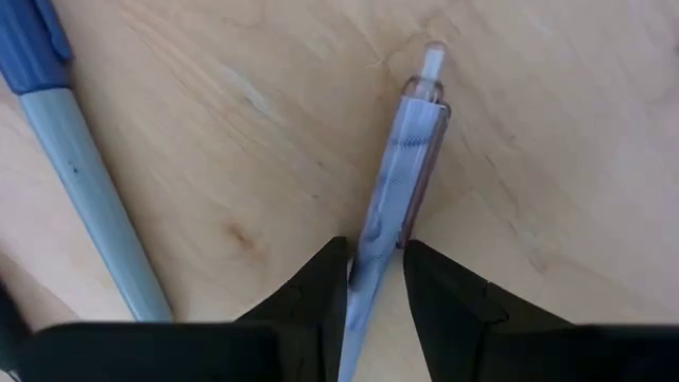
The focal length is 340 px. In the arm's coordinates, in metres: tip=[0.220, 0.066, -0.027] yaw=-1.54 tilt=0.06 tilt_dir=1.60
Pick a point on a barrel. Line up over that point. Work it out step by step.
Barrel: pixel (371, 249)
Where the gripper would land: (374, 250)
Gap right in the picture ≈ -0.002 m
Gap up in the picture ≈ 0.008 m
Picture right, in the arm's axes = (cos(yaw), sin(yaw)) = (cos(-1.54), sin(-1.54)) = (0.031, -1.000)
Picture up, in the arm's axes = (-sin(yaw), cos(yaw)) = (1.000, 0.031)
Move = gap right * picture right + gap up * picture up = -0.002 * (0.031, -1.000) + 0.008 * (1.000, 0.031) = (0.008, 0.002) m
Goal = tip + move = (0.220, 0.066) + (0.008, 0.002) = (0.228, 0.068) m
Distance to move = sqrt(0.008^2 + 0.002^2) = 0.008 m
Lined up already (within 0.02 m)? 0.008 < 0.02, so yes
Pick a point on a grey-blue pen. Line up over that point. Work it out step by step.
Grey-blue pen: pixel (398, 171)
Where the gripper would land: (374, 250)
Gap right in the picture ≈ 0.004 m
Gap up in the picture ≈ 0.031 m
Picture right, in the arm's axes = (cos(yaw), sin(yaw)) = (cos(-1.54), sin(-1.54)) = (0.031, -1.000)
Picture up, in the arm's axes = (-sin(yaw), cos(yaw)) = (1.000, 0.031)
Move = gap right * picture right + gap up * picture up = 0.004 * (0.031, -1.000) + 0.031 * (1.000, 0.031) = (0.031, -0.003) m
Goal = tip + move = (0.220, 0.066) + (0.031, -0.003) = (0.251, 0.063) m
Distance to move = sqrt(0.031^2 + (-0.003)^2) = 0.031 m
Lined up already (within 0.02 m)? 0.031 >= 0.02, so no
